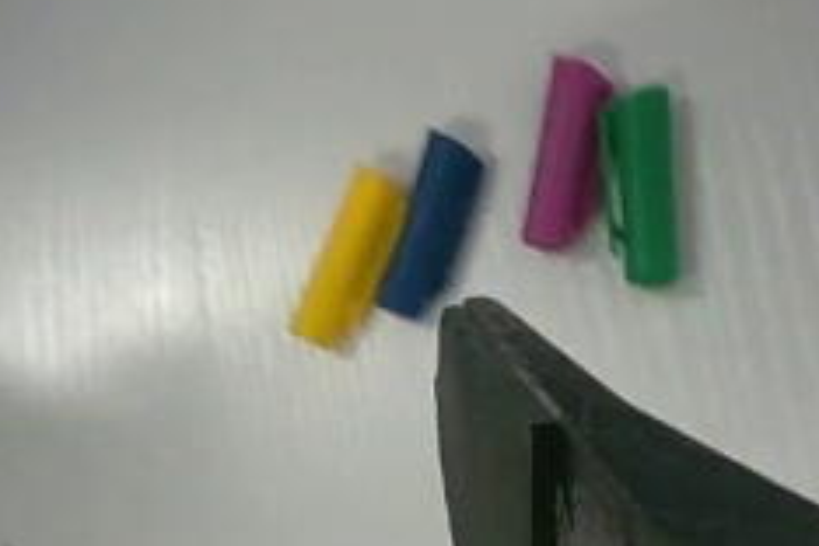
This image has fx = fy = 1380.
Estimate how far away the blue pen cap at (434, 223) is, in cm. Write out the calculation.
Real span ≈ 4.1 cm
Endpoints: (405, 317), (461, 140)
Apparent span = √((461 − 405)² + (317 − 140)²) = 186 px
Depth = focal length × real span / apparent span = 1380 × 4.1 / 186 = 30.4 cm
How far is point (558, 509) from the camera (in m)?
0.091
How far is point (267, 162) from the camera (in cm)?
33.4
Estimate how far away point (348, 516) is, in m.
0.300
